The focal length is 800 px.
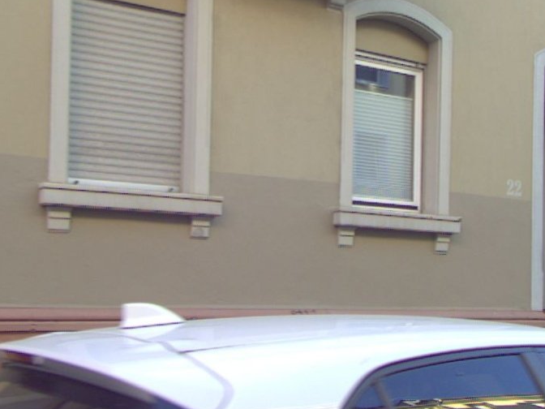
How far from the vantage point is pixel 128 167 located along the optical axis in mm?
6141

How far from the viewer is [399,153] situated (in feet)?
26.1

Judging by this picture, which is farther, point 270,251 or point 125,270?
point 270,251

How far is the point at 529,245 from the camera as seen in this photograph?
8387 mm

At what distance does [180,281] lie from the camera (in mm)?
6200

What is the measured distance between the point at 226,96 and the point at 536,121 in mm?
4953

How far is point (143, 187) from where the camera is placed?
19.4ft

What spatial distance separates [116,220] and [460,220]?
3.57 metres

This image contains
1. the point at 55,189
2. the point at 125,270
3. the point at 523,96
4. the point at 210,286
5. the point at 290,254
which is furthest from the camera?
the point at 523,96

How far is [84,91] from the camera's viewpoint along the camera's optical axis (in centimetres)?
604

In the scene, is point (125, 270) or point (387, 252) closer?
point (125, 270)

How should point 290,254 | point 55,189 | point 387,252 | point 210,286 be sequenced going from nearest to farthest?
point 55,189, point 210,286, point 290,254, point 387,252

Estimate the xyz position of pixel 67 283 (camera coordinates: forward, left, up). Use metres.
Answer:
(5.67, 1.48, -0.55)

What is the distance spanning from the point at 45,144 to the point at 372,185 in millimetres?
3241

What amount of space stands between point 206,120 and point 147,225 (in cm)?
96

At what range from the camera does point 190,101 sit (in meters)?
6.29

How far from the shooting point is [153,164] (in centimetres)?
632

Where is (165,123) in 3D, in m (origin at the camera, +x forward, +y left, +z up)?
(6.39, 0.86, 0.61)

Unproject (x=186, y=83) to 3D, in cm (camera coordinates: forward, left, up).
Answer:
(636, 69, 91)

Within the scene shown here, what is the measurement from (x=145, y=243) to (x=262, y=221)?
1.06 meters

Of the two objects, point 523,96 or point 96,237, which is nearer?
point 96,237

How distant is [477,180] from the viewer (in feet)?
26.2

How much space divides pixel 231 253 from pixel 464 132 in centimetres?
284
